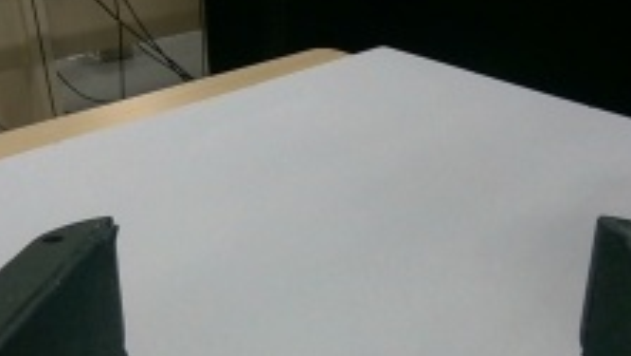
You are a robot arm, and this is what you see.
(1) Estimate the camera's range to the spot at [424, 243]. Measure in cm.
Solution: about 37.3 centimeters
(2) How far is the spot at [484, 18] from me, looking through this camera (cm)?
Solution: about 109.7 centimeters
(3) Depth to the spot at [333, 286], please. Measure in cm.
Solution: about 33.4 centimeters
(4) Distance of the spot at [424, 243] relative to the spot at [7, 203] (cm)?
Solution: about 26.7 centimeters
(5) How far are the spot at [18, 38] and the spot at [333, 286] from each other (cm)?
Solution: about 153.0 centimeters
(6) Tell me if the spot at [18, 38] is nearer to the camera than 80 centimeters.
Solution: nope
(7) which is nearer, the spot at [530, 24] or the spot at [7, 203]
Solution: the spot at [7, 203]
